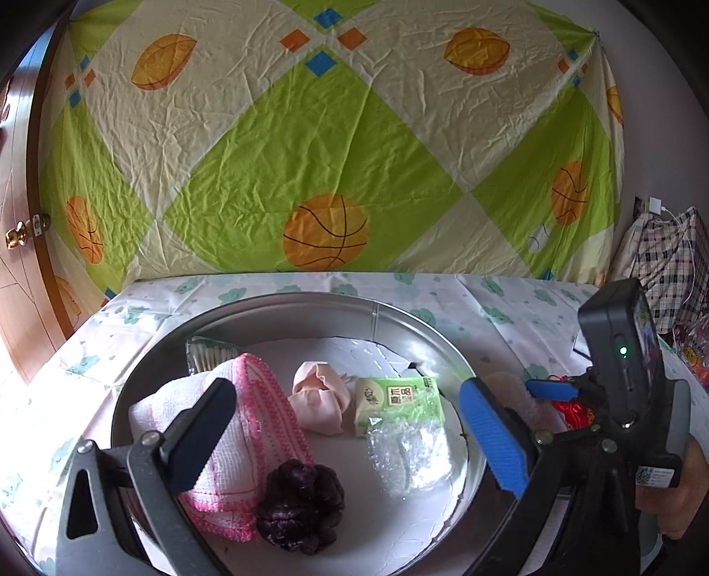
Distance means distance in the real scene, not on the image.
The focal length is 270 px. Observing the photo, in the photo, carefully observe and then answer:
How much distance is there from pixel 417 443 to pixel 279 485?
0.302ft

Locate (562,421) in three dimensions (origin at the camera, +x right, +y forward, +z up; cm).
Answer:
(21.9, 18.9, -12.0)

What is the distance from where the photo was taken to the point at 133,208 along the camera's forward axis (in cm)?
37.4

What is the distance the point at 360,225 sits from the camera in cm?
44.3

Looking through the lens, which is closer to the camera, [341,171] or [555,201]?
[341,171]

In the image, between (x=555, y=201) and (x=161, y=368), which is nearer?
(x=161, y=368)

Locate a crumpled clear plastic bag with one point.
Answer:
(408,456)

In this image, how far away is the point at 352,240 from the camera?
46.1cm

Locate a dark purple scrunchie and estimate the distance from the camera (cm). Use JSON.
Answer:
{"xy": [301, 505], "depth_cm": 11.6}

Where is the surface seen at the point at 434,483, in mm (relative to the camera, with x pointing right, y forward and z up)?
(58, 142, -118)

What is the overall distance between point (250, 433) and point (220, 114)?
0.44 m

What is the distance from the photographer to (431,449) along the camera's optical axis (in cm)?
15.5

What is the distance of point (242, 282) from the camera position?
1.517 feet

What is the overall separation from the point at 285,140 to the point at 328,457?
414 millimetres

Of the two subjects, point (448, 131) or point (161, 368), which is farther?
point (448, 131)

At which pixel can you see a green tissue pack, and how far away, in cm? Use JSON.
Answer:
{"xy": [399, 398], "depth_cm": 19.8}

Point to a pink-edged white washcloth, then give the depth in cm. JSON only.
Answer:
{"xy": [252, 425], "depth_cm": 13.3}

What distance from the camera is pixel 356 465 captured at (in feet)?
0.56

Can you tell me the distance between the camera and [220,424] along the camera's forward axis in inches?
3.62

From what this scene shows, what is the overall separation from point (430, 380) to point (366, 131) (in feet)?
1.19

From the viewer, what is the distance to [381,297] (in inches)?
16.83

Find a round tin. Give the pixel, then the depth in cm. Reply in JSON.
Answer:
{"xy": [422, 327], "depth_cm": 23.7}
